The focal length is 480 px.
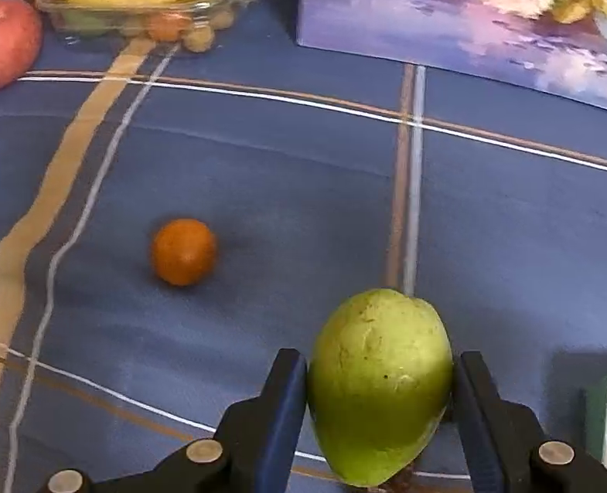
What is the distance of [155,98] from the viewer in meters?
0.32

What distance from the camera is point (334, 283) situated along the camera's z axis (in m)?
0.26

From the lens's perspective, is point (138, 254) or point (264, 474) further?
point (138, 254)

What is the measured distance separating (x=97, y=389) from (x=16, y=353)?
57mm

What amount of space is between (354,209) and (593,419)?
18.1 centimetres

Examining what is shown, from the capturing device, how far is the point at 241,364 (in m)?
0.23

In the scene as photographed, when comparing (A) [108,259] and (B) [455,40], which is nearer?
(A) [108,259]

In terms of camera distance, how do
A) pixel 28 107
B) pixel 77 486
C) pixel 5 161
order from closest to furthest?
pixel 77 486 → pixel 5 161 → pixel 28 107

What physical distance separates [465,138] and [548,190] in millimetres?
68

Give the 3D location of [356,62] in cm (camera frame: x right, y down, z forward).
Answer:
(3.8, -14.2, 34.5)

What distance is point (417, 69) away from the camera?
1.126 ft

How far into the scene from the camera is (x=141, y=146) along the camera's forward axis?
29.8cm

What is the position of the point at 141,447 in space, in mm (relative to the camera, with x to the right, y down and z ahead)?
(-83, 99, 212)

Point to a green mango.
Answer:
(380, 384)

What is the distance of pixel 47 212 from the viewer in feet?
0.89

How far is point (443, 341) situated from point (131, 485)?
0.08 m

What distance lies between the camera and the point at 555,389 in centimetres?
22.5

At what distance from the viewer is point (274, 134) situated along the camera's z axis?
0.30 metres
